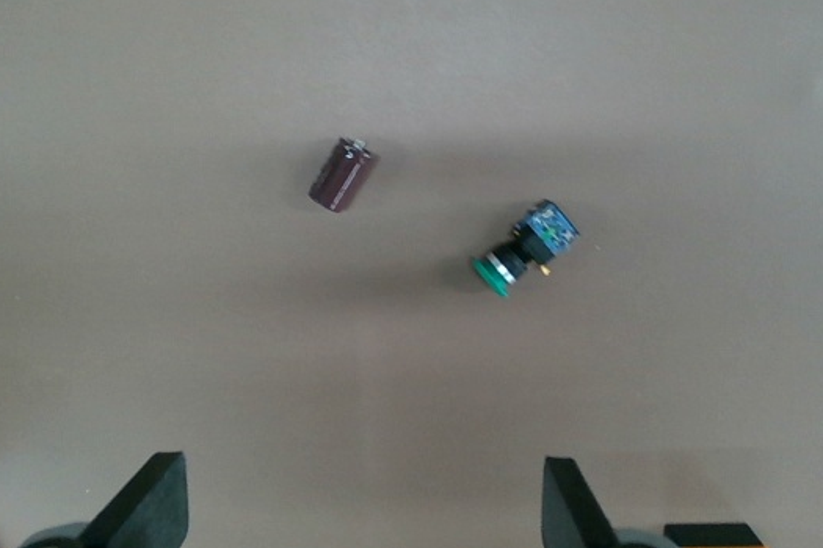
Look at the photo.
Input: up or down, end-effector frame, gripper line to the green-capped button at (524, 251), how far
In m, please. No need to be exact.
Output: 0.02 m up
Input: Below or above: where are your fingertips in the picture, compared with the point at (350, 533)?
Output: above
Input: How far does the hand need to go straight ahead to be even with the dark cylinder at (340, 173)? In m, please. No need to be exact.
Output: ~0.30 m
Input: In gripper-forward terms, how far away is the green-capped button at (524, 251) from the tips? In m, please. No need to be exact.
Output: ~0.31 m
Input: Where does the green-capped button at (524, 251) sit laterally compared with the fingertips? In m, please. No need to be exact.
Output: 0.10 m right
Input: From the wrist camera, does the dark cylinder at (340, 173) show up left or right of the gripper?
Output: left
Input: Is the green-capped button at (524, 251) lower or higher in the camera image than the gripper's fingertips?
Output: higher
